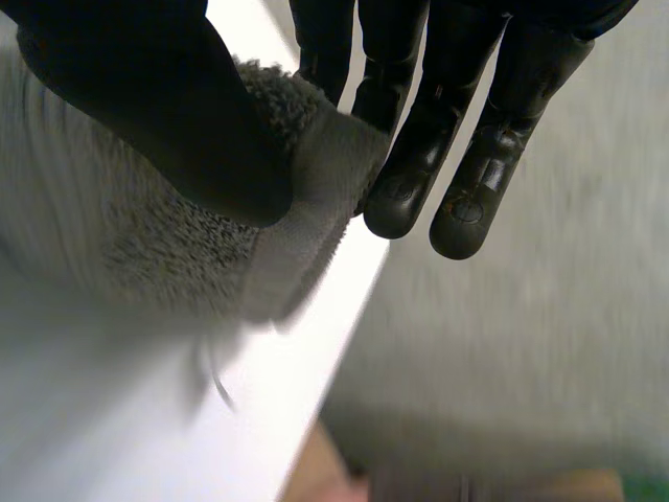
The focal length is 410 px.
- Please determine whether point (488, 327) is closer to the camera than point (524, 170). (yes/no)
- No
- how far between point (304, 420) and point (488, 327)
Tell me briefly.
- Looks like 46.2 centimeters.
- Point (304, 420) or point (640, 70), farther from camera? Tell me briefly.
- Point (640, 70).
- Is point (363, 317) further back in the scene than point (238, 46)? (yes/no)
- Yes
- So how far away from us is point (75, 417) in this picture? Tell me briefly.
- The camera is 18.1 centimeters from point (75, 417).
- Roughly how far is point (524, 170) from point (363, 317) in the actual scene? Tell me briefly.
- About 36.3 centimeters apart.
- So how far is point (238, 46) from point (640, 70)? Tell me briefly.
- Around 47.2 centimeters, point to point.
